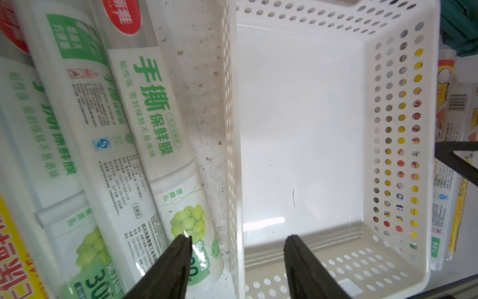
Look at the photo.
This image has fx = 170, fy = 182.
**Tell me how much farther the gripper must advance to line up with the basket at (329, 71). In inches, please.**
8.4 inches

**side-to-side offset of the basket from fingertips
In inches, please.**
5.5 inches right

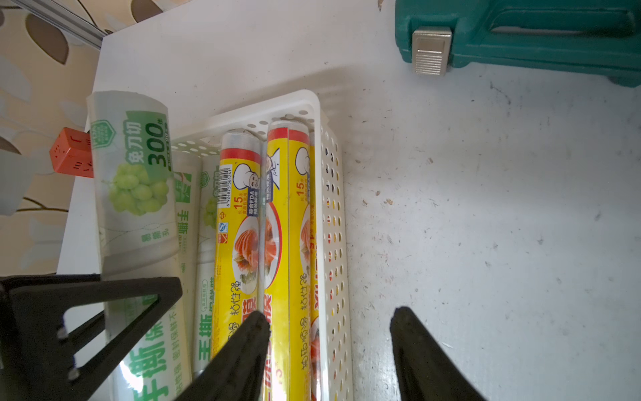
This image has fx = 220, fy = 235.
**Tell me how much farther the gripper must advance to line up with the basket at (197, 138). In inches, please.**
7.3 inches

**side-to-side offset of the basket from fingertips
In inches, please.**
5.6 inches left

